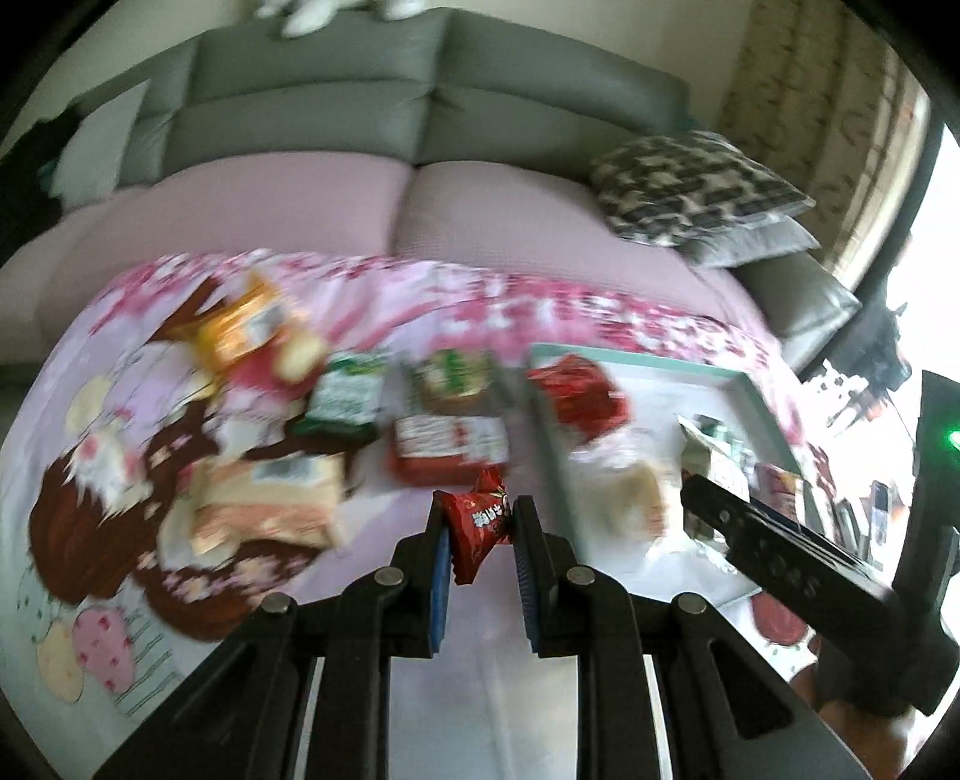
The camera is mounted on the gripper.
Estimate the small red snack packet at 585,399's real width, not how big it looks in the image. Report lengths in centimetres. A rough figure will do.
4 cm
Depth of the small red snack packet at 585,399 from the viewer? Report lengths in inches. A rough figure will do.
10 in
